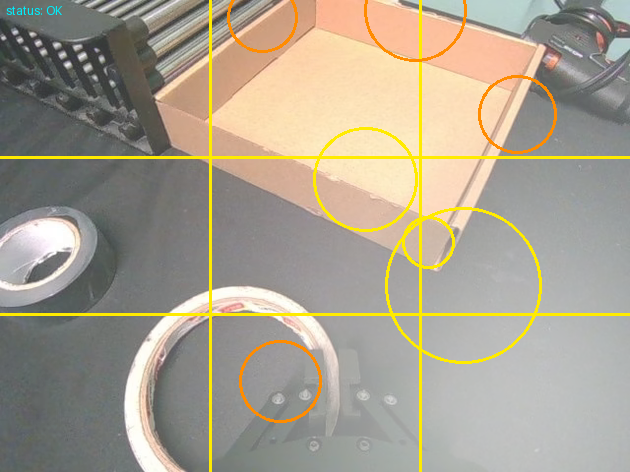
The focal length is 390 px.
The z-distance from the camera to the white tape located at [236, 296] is 0.196 m.
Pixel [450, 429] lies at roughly 0.170 m from the camera.
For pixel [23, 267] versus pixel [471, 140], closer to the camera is pixel [23, 267].
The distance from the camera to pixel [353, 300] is 0.205 m.
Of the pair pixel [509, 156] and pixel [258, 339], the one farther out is pixel [509, 156].
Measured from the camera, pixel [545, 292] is 0.209 m away.
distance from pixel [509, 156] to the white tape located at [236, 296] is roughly 0.208 m
